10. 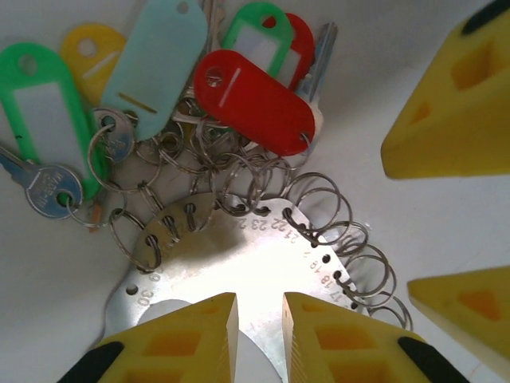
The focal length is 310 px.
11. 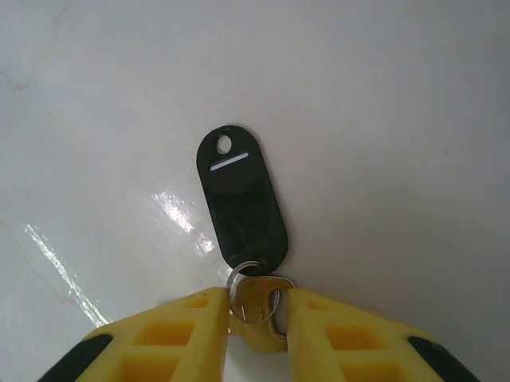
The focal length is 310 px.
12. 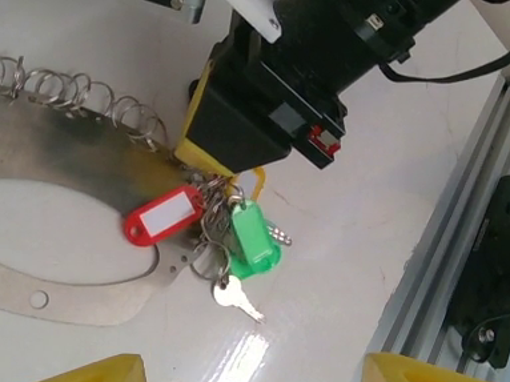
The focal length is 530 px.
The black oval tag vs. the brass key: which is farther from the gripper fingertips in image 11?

The black oval tag.

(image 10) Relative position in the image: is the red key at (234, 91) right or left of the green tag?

Right.

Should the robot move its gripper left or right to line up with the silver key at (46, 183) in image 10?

Left.

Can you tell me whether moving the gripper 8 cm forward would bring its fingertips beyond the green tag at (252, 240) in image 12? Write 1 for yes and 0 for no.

0

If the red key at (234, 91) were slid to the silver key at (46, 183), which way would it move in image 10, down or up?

Down.

